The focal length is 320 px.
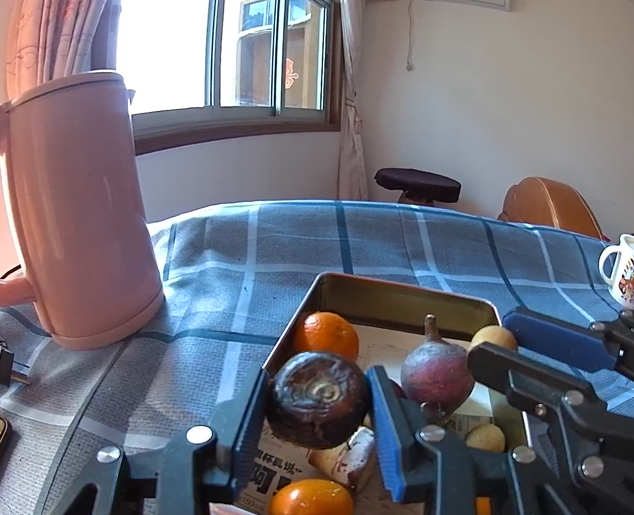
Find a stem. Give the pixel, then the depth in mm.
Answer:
(431, 329), 187 mm

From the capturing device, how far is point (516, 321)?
0.119m

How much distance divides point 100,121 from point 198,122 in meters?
1.145

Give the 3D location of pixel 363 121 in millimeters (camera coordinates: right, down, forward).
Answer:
(382, -1136, 2417)

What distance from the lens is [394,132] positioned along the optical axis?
235.1 cm

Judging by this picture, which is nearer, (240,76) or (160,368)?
(160,368)

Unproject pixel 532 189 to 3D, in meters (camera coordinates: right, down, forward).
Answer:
(1.127, -0.395, 1.338)

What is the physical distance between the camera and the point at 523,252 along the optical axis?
0.377 m

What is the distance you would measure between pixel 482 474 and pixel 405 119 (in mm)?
2596

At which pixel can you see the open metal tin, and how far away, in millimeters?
(402, 299), 250 millimeters

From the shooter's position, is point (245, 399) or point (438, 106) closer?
point (245, 399)

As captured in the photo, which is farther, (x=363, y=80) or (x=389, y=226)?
(x=363, y=80)

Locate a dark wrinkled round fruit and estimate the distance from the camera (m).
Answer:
[318, 399], 0.099 m

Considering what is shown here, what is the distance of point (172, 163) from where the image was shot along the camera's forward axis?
1065mm

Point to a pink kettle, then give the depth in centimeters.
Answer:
(80,212), 19.5 centimeters

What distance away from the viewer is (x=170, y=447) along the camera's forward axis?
0.064m

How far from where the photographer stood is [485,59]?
1.785m

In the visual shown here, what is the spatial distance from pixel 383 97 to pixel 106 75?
2.505m

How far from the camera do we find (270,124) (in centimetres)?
154.2

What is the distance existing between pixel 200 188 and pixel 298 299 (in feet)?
3.592

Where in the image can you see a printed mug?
(630, 271)

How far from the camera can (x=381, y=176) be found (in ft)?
6.634
